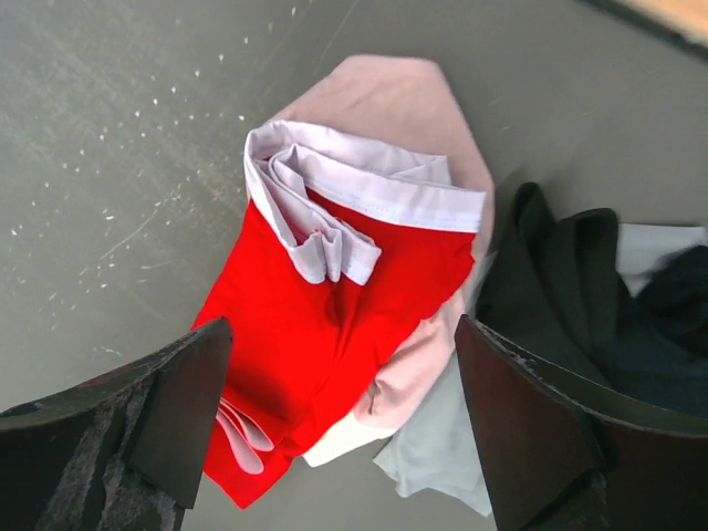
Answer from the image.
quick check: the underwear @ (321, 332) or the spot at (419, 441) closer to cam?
the underwear @ (321, 332)
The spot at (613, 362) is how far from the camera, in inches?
9 inches
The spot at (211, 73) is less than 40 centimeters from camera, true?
yes
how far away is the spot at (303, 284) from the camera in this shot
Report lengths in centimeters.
21 centimeters
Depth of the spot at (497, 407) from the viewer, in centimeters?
11 centimeters
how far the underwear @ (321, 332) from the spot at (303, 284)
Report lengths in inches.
1 inch
